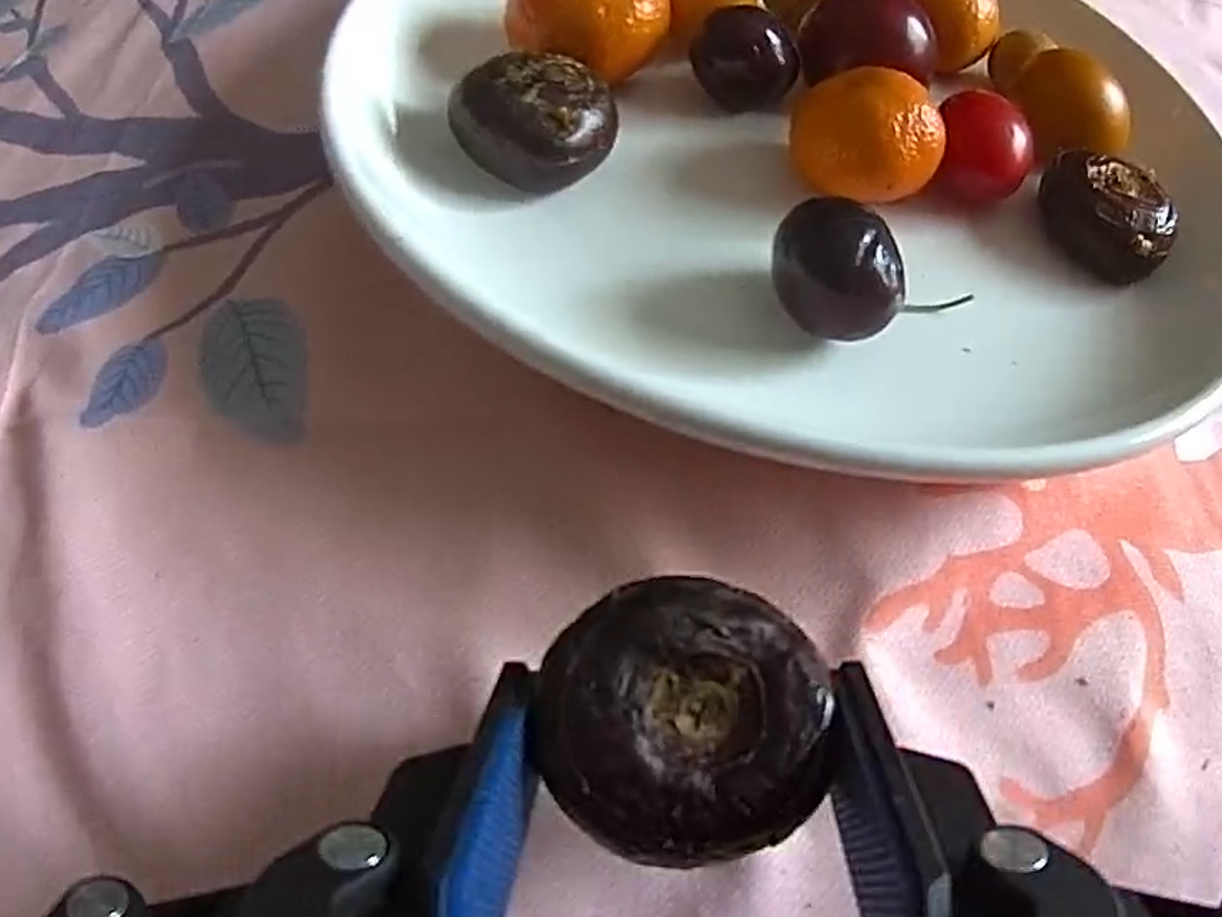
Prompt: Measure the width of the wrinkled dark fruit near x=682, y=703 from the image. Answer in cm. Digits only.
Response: 4

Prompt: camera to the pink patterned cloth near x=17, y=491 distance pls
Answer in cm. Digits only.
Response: 15

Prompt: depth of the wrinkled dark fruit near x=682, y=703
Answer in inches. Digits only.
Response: 4

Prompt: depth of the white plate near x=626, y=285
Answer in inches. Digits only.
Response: 7

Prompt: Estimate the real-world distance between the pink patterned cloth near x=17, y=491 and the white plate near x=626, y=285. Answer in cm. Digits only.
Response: 14

